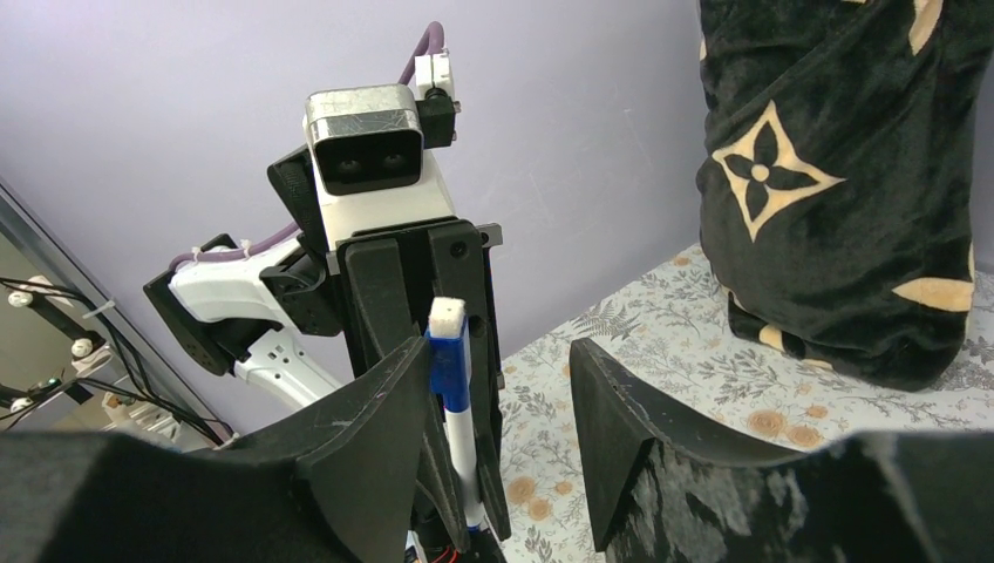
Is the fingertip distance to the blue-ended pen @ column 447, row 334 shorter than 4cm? Yes
